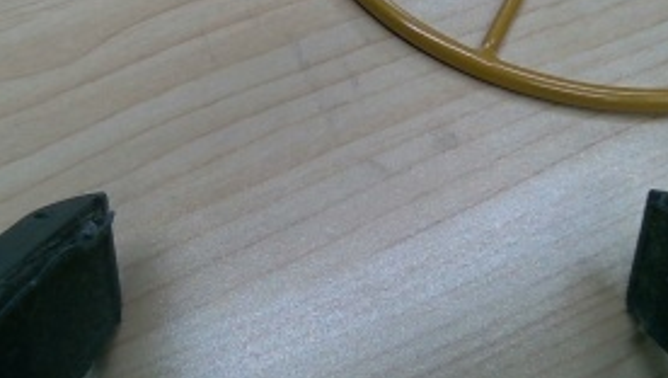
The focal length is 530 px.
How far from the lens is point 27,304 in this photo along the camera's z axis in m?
0.070

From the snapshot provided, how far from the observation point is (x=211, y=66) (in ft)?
0.537

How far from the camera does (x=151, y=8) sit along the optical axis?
0.570 feet

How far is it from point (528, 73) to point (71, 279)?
0.134 meters

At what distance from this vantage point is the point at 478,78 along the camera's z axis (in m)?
0.162

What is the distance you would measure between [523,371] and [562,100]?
80 millimetres

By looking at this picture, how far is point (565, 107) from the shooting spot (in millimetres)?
159

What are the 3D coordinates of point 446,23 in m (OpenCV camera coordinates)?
(0.036, -0.053, 0.169)

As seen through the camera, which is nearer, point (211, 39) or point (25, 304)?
point (25, 304)

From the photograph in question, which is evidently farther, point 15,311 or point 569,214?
point 569,214

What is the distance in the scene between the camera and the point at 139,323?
0.427ft

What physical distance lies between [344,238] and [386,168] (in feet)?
0.079

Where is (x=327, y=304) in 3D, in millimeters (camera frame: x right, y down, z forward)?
(-2, 29, 133)

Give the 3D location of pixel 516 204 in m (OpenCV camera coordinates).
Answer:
(0.050, 0.004, 0.146)

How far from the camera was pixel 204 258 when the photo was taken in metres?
0.138

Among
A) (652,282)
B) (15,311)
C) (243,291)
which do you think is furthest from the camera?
(243,291)

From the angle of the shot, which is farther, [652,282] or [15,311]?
[652,282]

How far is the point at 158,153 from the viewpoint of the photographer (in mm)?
150

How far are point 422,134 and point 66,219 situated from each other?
0.334 ft

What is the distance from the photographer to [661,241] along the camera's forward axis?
0.312 ft

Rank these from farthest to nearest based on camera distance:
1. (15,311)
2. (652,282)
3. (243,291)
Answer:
1. (243,291)
2. (652,282)
3. (15,311)

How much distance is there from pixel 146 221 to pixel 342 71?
0.242ft

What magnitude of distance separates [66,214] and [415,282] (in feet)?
0.279
